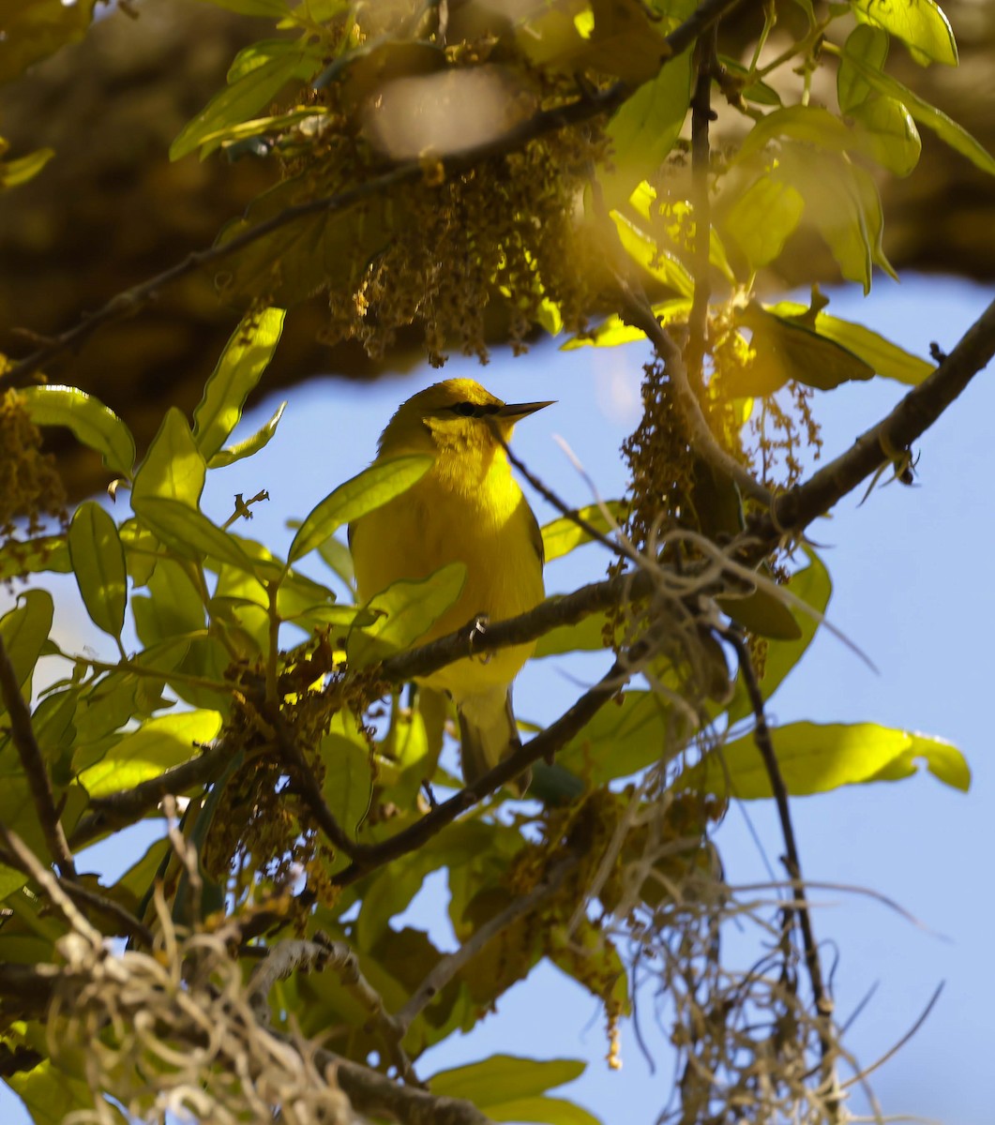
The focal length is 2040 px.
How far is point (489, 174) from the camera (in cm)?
42.3
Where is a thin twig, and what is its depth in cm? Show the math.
Location: (792, 868)
Edges: (738, 632), (836, 1112)
Apparent size = √((836 − 738)² + (1112 − 632)²) = 490 px
Physical size ≈ 9.5 cm
Distance = focal length × physical size / apparent size = 2040 × 9.5 / 490 = 39.6 cm
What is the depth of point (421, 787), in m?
0.558
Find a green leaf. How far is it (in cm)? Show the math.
Location: (826, 760)
Edges: (682, 774), (959, 752)
Apparent size = √((959 − 682)² + (774 − 752)²) = 278 px
Physical size ≈ 7.0 cm
Distance = focal length × physical size / apparent size = 2040 × 7.0 / 278 = 51.4 cm
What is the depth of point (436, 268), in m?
0.435
